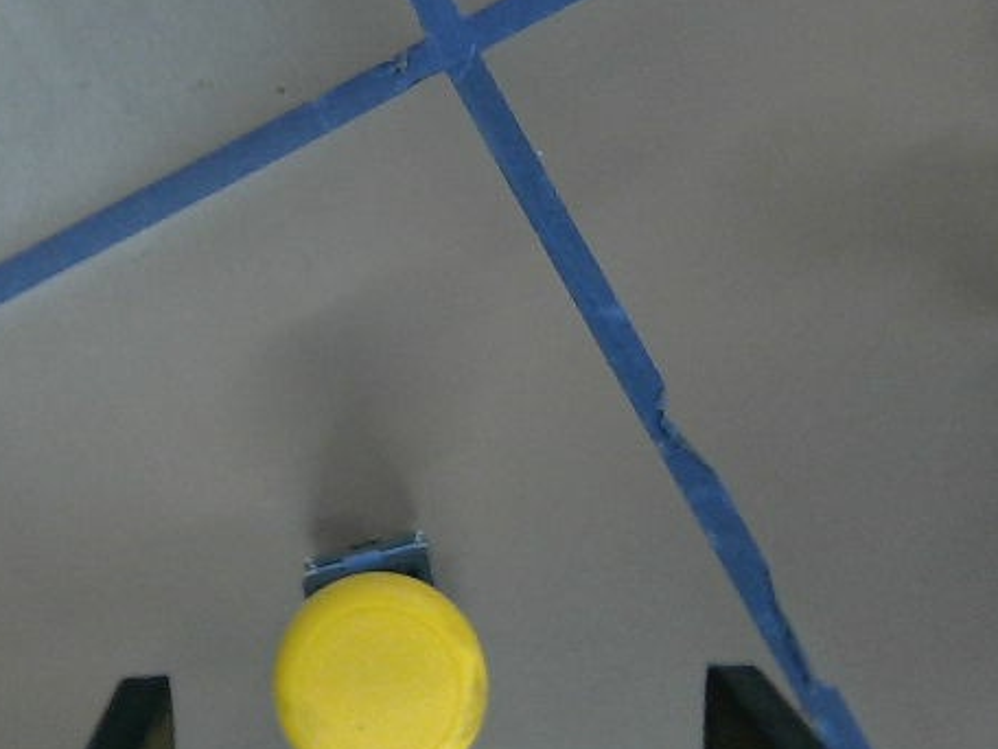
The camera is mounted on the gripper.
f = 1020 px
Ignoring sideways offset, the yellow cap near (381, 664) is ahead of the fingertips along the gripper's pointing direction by 26 millimetres.
